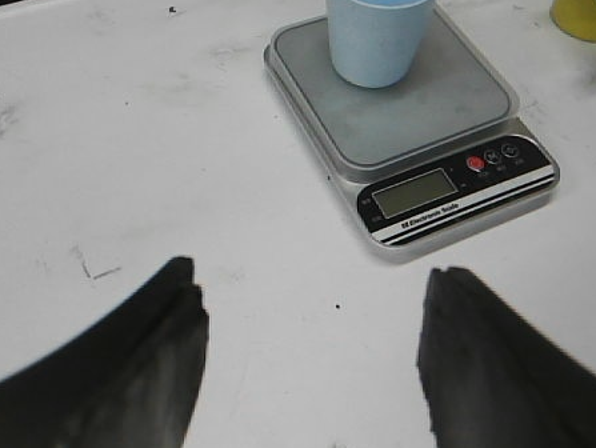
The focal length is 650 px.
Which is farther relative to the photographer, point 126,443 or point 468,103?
point 468,103

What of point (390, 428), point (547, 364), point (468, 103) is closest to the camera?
point (547, 364)

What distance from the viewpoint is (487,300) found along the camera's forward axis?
0.336ft

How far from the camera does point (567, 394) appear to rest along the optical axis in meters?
0.08

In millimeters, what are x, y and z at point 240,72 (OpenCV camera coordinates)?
(-45, -119, 507)

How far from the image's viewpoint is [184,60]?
0.51m

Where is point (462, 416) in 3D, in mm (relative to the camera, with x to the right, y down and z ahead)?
(25, 30, 104)

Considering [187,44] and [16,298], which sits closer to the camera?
[16,298]

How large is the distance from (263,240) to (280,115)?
10.9 centimetres

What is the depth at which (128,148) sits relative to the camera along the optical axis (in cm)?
46.6

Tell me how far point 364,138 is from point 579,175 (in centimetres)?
16.1

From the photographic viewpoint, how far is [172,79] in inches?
19.78

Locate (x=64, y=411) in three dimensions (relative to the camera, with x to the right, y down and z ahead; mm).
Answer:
(-25, 20, 73)

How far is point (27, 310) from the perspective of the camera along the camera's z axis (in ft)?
1.31

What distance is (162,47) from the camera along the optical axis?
0.52m

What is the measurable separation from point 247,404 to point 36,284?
14.8 centimetres

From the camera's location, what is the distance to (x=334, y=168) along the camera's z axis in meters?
0.43

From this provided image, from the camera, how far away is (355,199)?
0.42 meters

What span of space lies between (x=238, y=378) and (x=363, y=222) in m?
0.12

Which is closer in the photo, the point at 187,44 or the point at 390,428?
the point at 390,428

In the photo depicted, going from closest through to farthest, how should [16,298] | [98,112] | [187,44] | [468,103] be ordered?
[16,298] → [468,103] → [98,112] → [187,44]

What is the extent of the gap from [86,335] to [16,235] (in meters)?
0.37

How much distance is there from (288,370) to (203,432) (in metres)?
0.06
